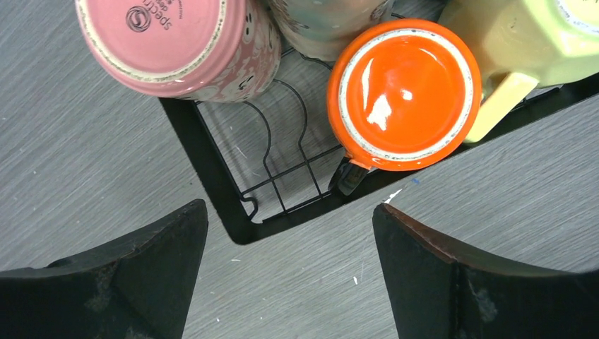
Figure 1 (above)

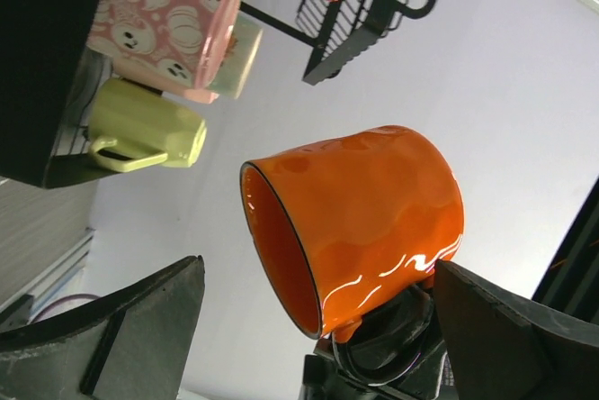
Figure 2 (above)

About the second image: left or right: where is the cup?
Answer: left
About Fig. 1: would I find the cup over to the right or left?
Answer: right
